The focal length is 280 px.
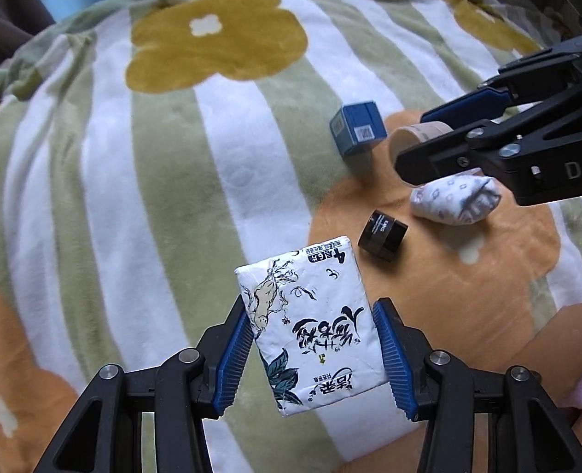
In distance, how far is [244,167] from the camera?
0.811 feet

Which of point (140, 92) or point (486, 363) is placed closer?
point (486, 363)

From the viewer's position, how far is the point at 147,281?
8.47 inches

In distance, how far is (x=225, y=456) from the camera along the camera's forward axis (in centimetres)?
18.3

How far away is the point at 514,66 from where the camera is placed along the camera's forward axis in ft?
0.340

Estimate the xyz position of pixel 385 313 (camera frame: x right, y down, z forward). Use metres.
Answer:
(0.034, 0.028, 0.097)

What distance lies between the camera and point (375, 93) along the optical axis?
0.273 m

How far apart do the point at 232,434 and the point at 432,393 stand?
19.1cm

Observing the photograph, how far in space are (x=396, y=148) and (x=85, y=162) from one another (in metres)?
0.276

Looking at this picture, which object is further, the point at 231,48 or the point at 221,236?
the point at 231,48

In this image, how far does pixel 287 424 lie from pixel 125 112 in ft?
1.099

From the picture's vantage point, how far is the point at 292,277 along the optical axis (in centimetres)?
10.0

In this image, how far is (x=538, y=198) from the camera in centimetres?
6.0

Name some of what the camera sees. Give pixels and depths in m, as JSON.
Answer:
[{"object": "blue box", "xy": [357, 128], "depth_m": 0.222}, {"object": "white tissue pack", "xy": [311, 328], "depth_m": 0.096}, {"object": "black jar", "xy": [383, 241], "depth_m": 0.215}]

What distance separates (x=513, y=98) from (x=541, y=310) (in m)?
0.237

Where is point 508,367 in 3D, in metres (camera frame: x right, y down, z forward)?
(0.204, 0.128, 0.191)

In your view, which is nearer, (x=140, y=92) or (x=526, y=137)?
(x=526, y=137)

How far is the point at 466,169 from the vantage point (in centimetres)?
9.6
